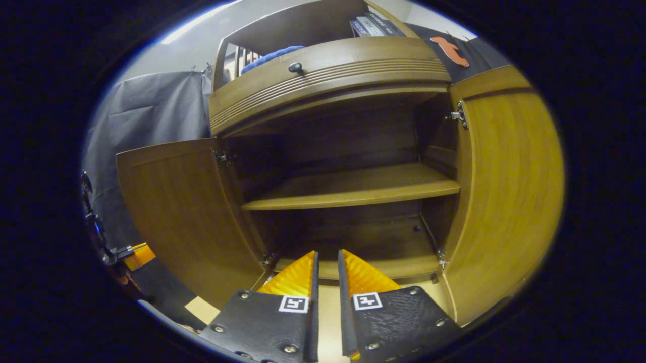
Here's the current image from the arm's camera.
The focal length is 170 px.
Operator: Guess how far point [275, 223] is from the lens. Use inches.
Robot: 21.6
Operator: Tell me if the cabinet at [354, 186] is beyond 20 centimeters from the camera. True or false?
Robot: True.
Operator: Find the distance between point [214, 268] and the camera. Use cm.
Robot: 27.8
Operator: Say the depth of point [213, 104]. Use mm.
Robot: 309
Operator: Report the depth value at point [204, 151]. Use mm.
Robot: 305
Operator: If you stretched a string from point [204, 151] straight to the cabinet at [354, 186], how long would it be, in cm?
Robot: 38.5
